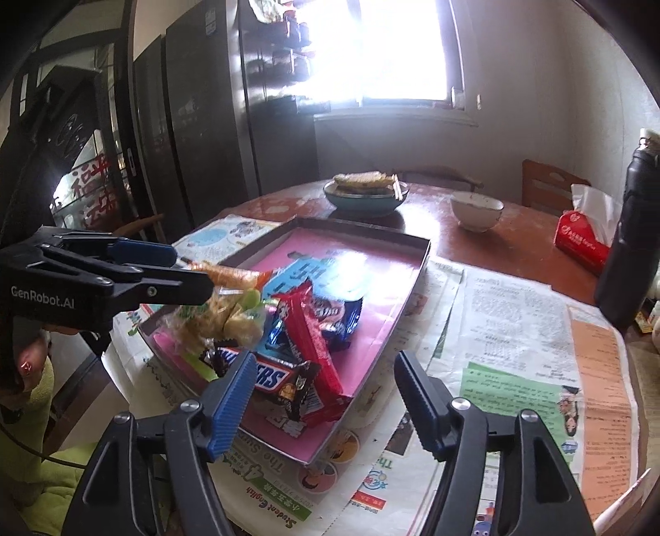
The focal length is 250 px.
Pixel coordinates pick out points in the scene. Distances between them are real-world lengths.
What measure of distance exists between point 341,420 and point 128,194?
190.6cm

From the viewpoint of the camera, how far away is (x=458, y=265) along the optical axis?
1.057 feet

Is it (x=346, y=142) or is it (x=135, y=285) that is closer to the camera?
(x=135, y=285)

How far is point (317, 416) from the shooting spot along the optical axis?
15.8 cm

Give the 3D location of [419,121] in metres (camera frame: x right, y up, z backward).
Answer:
(0.478, 0.871, -1.041)

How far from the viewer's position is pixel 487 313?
244 millimetres

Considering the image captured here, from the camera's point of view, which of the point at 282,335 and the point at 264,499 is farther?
the point at 282,335

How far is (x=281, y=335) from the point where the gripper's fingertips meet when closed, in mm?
67

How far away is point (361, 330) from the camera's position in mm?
233

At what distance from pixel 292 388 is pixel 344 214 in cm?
43.9

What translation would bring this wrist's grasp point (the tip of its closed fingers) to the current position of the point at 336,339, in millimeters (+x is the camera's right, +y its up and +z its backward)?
(7, -5, -72)

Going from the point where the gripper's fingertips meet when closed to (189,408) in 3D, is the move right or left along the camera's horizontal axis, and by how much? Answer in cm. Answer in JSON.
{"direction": "left", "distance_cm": 4.7}

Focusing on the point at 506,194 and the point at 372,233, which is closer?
the point at 372,233

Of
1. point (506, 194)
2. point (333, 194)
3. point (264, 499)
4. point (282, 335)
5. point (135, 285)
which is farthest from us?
point (506, 194)

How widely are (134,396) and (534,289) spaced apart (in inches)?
19.55

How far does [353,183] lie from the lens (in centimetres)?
48.8

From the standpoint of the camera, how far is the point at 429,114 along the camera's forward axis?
995mm

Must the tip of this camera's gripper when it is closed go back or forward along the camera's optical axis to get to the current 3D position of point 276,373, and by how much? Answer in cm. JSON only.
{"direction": "forward", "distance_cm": 2.0}

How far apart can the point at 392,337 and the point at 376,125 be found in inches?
51.77

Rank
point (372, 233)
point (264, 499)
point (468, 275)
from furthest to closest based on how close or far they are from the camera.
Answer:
1. point (372, 233)
2. point (468, 275)
3. point (264, 499)

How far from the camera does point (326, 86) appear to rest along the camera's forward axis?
1.13 metres

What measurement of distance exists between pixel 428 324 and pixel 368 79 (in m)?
1.48

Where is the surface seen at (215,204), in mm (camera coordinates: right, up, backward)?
(-519, 389, -1050)

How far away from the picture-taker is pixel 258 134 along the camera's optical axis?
0.89 meters

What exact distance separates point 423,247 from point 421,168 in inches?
42.93

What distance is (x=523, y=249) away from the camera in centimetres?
35.8

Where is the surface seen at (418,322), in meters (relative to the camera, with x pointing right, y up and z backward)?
(0.094, -0.035, -0.249)
